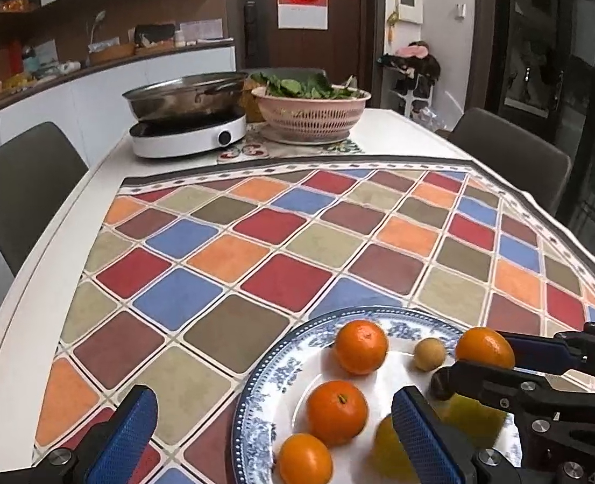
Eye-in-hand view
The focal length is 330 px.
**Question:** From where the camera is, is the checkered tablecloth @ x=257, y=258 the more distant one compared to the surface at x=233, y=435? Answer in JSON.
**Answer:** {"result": true}

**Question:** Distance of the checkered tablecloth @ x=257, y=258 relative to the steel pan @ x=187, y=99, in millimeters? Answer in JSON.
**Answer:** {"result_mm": 371}

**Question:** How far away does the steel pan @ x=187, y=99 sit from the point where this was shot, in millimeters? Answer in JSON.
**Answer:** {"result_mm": 538}

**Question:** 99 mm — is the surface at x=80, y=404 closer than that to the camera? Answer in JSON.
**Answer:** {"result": false}

